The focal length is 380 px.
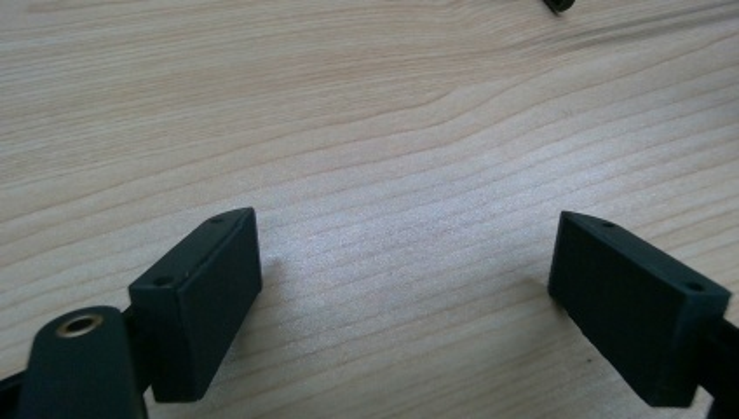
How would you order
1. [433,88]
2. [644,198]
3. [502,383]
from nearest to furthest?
[502,383], [644,198], [433,88]

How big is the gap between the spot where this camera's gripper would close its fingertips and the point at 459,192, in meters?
0.023

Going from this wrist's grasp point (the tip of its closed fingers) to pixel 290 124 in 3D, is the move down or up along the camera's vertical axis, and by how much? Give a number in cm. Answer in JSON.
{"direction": "up", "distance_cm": 3.7}

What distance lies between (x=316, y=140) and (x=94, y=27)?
0.361ft

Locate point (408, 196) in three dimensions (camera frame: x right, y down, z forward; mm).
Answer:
(12, -4, 118)

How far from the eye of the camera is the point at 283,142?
12.7cm

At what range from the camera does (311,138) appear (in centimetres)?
12.8

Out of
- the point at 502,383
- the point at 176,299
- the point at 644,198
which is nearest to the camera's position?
the point at 176,299

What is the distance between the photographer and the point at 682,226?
0.113 m

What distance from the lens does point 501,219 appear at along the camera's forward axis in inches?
4.49

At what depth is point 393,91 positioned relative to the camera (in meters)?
0.138

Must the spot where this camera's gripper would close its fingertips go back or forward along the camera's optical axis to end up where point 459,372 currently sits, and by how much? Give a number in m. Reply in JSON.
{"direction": "back", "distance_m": 0.019}

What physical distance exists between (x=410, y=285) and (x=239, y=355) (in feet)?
0.158

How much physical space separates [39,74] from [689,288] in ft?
0.667

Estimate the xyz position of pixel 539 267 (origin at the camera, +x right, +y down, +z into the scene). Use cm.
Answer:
(4.8, 1.6, 10.7)

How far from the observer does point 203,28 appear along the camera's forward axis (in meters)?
0.153

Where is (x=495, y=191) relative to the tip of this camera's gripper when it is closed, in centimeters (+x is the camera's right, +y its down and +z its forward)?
(3.0, -1.3, 0.5)

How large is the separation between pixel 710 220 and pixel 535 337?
0.226ft

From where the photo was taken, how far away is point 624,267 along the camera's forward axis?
0.070 meters

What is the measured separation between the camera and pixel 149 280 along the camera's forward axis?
62mm

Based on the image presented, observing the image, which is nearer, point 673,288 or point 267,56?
point 673,288

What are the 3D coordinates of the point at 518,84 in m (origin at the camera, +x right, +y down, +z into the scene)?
(0.055, -0.046, 0.140)

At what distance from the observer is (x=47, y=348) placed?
5.4 cm

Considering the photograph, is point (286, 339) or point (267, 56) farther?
point (267, 56)

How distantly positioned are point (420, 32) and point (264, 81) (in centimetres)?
6.6

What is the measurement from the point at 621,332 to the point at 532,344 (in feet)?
0.096

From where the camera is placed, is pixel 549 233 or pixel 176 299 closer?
pixel 176 299
